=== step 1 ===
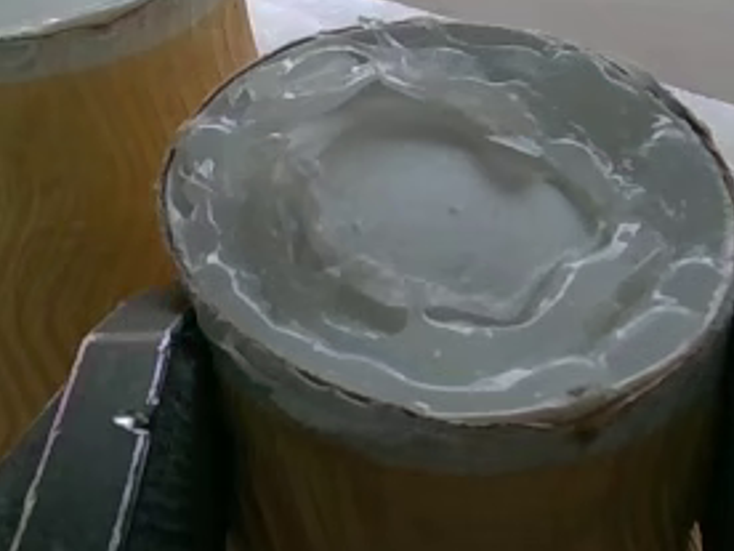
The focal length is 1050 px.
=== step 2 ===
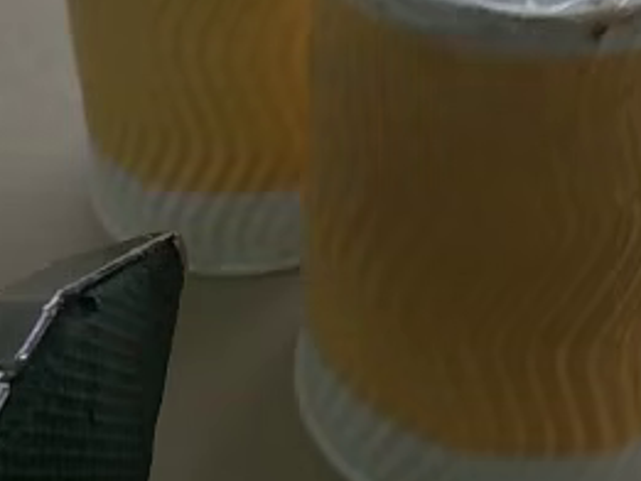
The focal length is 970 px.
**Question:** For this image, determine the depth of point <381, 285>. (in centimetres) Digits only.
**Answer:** 12.9

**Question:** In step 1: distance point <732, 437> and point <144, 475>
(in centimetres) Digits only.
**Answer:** 4.5

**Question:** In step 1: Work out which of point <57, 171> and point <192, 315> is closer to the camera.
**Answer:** point <192, 315>

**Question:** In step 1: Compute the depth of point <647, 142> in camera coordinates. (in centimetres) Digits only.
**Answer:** 8.8

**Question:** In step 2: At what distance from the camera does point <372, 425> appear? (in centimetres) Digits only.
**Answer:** 14.6

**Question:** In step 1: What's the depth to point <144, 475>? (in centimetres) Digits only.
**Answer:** 6.8

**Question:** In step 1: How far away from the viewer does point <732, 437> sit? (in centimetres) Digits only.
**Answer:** 8.3

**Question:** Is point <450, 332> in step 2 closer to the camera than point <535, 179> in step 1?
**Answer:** No

